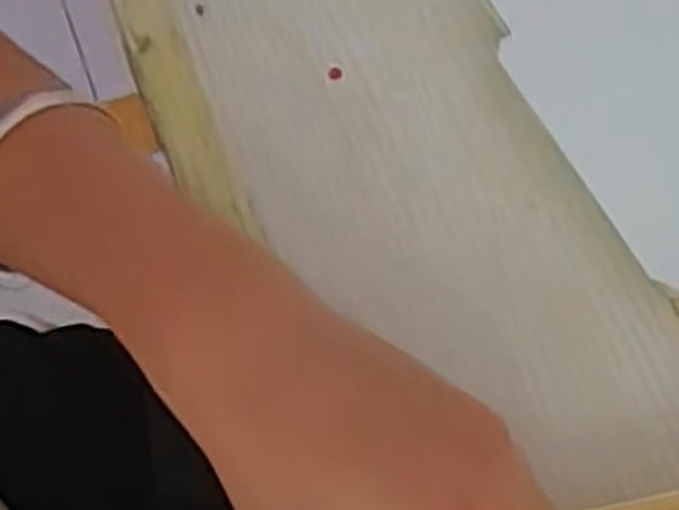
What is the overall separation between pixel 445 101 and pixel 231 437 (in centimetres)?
14.9

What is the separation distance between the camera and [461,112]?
1.100 feet

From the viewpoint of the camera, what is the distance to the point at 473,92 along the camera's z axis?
337 mm

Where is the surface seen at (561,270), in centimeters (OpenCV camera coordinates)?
(7.5, 0.5, 31.9)

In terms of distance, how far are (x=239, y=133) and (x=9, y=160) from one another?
0.265 ft

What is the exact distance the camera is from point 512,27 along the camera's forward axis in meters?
0.33

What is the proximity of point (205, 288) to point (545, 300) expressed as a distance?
125 mm

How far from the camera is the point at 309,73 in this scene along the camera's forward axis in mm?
340

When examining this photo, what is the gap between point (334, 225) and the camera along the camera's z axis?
323 mm

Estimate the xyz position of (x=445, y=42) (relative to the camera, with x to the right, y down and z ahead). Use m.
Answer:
(0.038, -0.076, 0.343)

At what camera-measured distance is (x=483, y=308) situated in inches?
12.49

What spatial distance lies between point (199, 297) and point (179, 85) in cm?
12.0

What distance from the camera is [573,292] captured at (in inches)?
12.47

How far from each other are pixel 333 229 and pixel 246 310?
8.9 centimetres

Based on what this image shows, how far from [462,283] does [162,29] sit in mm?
136

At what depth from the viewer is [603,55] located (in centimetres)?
33.0

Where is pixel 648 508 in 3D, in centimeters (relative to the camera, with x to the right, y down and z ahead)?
(8.9, 7.3, 27.0)

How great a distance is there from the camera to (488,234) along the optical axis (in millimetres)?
323
